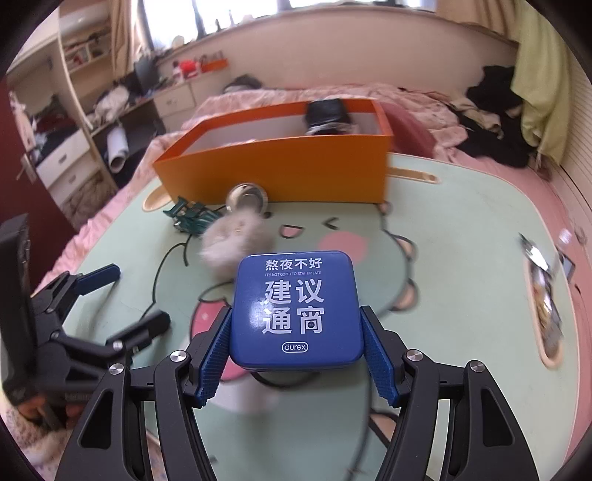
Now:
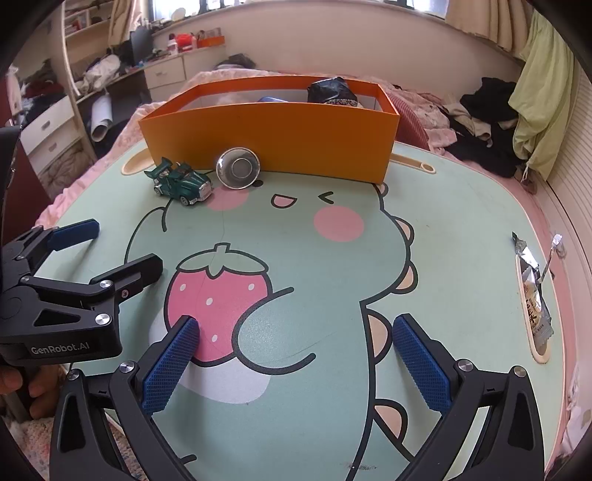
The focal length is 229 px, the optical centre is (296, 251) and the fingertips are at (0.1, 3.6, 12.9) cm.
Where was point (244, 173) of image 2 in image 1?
[253, 207]
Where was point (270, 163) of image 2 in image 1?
[277, 194]
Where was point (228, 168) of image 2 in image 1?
[238, 204]
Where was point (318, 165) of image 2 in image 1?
[321, 192]
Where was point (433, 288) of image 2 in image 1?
[436, 305]
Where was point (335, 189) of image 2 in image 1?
[338, 214]
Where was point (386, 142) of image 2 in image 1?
[380, 164]
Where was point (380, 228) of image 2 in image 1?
[382, 249]
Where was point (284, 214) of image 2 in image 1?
[292, 243]
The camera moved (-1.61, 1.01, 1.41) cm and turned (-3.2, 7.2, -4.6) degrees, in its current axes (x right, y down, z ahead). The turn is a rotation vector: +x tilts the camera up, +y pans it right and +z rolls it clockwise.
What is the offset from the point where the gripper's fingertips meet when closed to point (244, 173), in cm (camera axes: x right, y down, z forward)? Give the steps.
Same point in image 1: (253, 207)
Lens distortion: too large to triangulate
Depth ≈ 17.9 cm
Right of the camera ≈ -4.3 cm
Down from the camera ≈ -6.5 cm
From the fingertips = (right, down, depth) - fingertips = (-4.3, -6.5, 17.9) - (0.1, 3.6, 12.9) = (-4.4, -10.1, 5.0) cm
Between the fingers? no
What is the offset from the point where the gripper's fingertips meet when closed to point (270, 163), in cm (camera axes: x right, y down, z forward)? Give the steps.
Same point in image 1: (277, 194)
Lens distortion: too large to triangulate
Depth ≈ 19.0 cm
Right of the camera ≈ -2.3 cm
Down from the camera ≈ -7.8 cm
From the fingertips = (right, down, depth) - fingertips = (-2.3, -7.8, 19.0) - (0.1, 3.6, 12.9) = (-2.4, -11.4, 6.1) cm
Between the fingers? no
